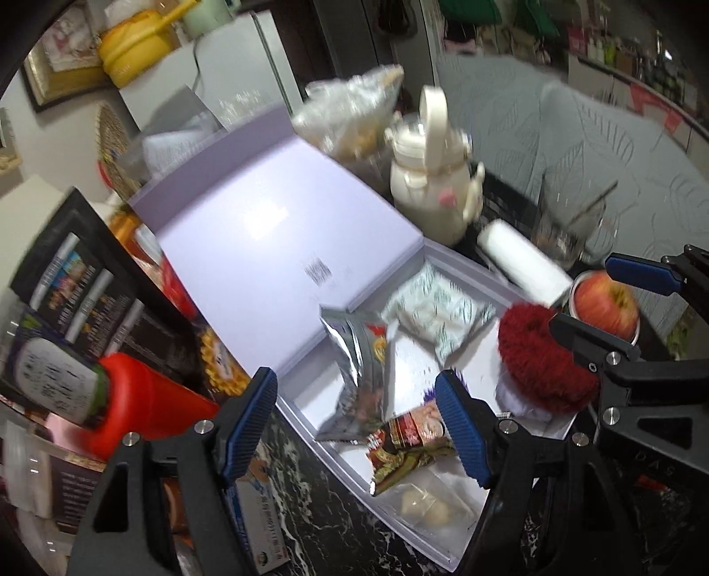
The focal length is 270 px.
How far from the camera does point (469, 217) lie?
10.20 inches

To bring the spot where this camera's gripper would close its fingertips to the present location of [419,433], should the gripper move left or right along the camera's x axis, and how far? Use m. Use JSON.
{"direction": "right", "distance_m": 0.047}

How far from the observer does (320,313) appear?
23.2 cm

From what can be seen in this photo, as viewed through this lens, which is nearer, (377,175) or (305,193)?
(305,193)

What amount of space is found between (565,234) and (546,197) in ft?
0.149

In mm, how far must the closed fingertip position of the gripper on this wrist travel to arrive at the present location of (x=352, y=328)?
101

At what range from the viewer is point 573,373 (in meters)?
0.135

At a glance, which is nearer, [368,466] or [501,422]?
[501,422]

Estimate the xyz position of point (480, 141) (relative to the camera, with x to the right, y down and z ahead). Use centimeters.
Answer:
(35.5, -44.3, 60.6)

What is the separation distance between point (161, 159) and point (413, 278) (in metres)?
0.402

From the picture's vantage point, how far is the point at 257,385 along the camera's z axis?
94 millimetres

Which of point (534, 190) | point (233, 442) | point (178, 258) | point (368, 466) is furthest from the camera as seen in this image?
point (534, 190)

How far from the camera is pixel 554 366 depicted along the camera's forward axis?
145 millimetres

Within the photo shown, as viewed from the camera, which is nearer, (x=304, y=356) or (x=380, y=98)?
(x=304, y=356)

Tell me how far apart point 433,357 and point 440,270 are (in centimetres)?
9.4

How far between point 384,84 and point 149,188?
32.7 cm

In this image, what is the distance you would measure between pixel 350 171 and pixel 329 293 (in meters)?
0.201

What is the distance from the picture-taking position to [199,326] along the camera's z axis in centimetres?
27.8

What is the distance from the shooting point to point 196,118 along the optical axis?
0.986ft

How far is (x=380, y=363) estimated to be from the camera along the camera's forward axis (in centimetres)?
21.7

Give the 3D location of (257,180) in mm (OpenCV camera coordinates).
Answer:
(-110, -136, 278)

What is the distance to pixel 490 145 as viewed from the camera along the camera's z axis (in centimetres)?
58.3

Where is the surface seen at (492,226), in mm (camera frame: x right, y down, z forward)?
(174, -92, 301)

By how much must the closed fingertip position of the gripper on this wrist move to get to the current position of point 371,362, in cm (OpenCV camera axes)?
(1.4, 1.5, 8.2)

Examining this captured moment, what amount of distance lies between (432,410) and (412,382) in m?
0.058

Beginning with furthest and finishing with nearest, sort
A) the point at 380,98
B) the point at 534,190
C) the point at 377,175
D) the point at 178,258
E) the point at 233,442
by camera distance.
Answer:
the point at 534,190 > the point at 377,175 > the point at 380,98 > the point at 178,258 > the point at 233,442

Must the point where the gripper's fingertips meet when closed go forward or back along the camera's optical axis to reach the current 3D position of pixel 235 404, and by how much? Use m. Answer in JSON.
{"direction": "back", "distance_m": 0.047}
